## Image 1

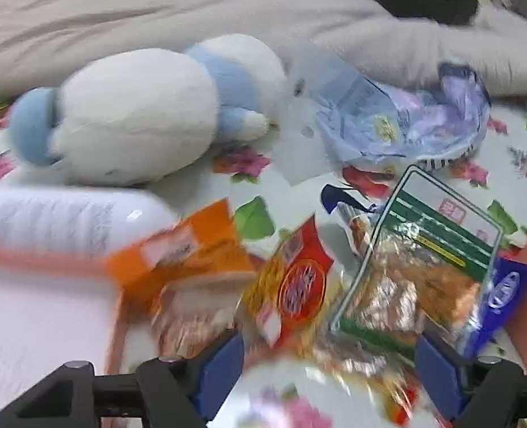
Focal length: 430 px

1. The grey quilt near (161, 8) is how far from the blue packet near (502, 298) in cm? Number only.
49.4
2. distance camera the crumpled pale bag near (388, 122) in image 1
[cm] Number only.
44.8
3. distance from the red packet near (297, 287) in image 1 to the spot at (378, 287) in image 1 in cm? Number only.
5.5
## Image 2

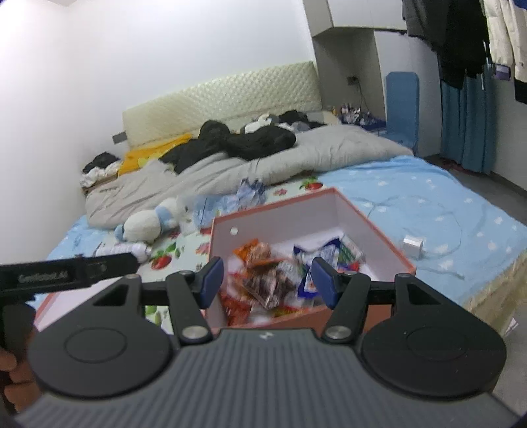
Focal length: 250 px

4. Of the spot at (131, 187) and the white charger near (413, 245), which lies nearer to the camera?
white charger near (413, 245)
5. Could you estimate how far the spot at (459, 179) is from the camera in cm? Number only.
168.9
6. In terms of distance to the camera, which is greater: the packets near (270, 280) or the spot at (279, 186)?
spot at (279, 186)
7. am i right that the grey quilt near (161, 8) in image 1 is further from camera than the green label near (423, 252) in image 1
yes
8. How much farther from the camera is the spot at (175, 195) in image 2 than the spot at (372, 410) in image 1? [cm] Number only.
62.4
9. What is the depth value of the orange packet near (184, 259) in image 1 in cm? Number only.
24.9
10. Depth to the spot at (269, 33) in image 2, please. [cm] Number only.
179.6
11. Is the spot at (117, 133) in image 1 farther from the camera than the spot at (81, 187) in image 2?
no
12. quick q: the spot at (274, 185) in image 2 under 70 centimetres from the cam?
no
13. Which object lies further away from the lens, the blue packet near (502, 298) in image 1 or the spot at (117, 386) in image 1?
blue packet near (502, 298) in image 1
